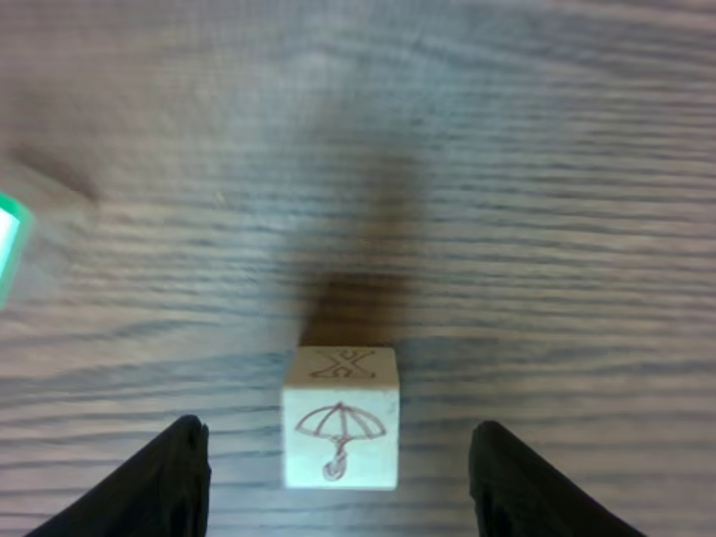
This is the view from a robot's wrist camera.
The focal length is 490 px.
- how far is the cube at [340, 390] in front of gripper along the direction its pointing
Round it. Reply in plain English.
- Around 0.03 m forward.
